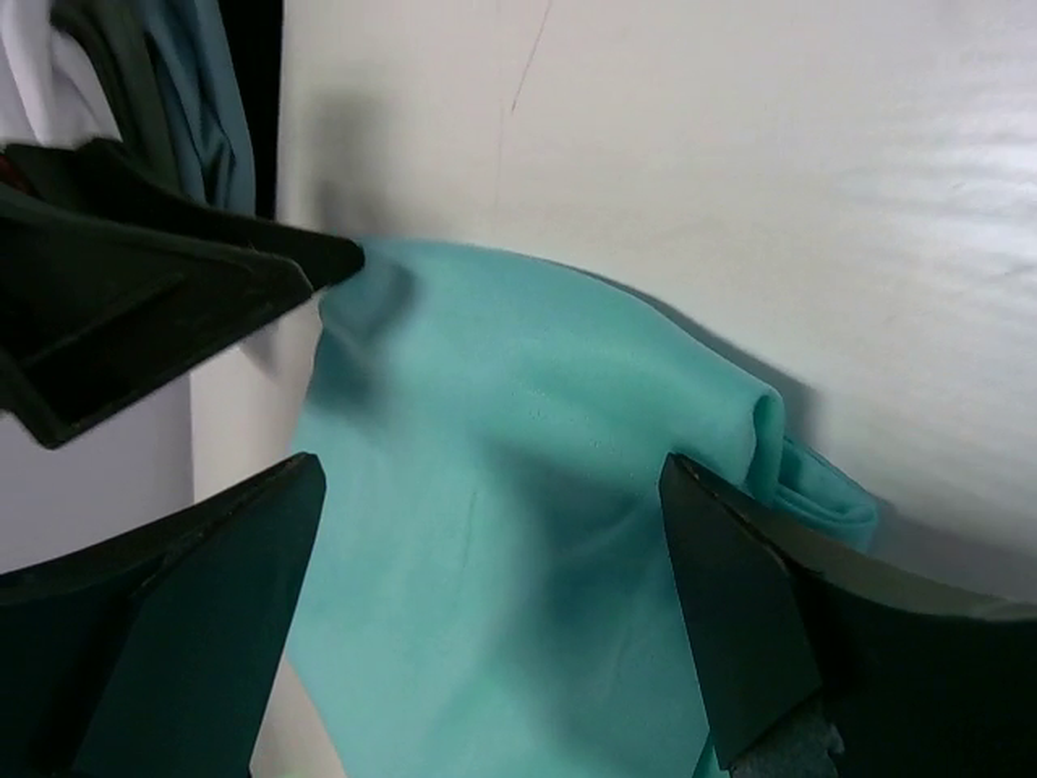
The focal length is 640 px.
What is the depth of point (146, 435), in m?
0.722
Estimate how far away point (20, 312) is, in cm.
17.9
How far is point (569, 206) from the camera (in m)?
0.176
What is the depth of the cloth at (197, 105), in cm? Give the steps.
Actual size: about 4.1 cm
Edge pixels: (166, 114), (241, 95)
Apparent size = sqrt((241 - 166)^2 + (114 - 95)^2) = 77 px
Distance from the camera = focal length * actual size / apparent size = 640 * 4.1 / 77 = 34.1 cm
